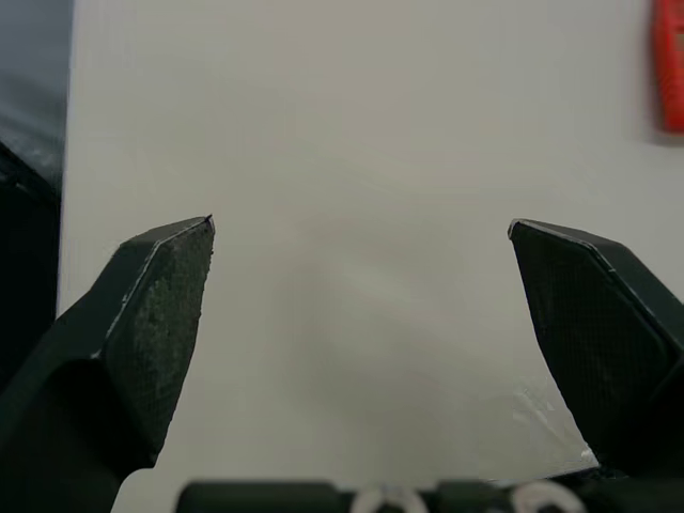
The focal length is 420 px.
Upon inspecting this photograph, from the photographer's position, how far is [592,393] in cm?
6.8

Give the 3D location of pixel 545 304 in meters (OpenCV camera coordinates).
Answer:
(0.040, 0.010, 0.083)

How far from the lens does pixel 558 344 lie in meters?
0.078

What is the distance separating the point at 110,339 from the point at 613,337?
0.238 ft

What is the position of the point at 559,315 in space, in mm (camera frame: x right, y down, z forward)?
(40, 11, 78)

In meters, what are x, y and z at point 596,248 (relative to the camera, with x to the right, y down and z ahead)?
(0.042, -0.001, 0.070)

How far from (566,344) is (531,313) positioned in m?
0.014

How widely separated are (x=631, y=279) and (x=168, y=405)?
0.252 feet

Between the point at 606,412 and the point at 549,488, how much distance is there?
0.076ft

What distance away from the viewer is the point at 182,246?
3.06 inches

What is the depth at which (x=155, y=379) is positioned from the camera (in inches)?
2.59

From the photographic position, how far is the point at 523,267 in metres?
0.093

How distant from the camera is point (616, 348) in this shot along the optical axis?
0.207 ft

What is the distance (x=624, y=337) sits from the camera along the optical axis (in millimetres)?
62

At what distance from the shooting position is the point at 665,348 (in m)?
0.056

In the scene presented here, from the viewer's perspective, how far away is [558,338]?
0.078 metres
